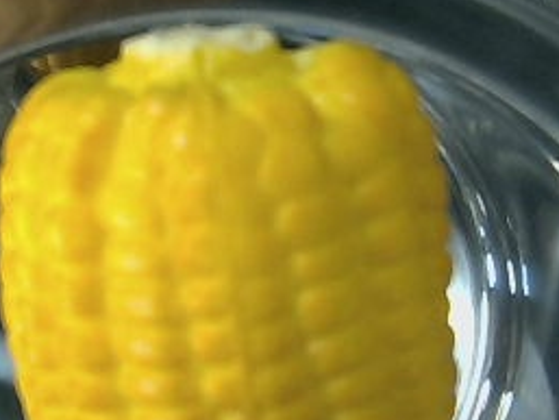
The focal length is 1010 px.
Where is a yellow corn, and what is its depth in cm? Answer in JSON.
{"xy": [222, 199], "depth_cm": 9.8}
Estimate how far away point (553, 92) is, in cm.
18.1
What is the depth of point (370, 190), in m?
0.10
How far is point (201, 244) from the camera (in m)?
0.10
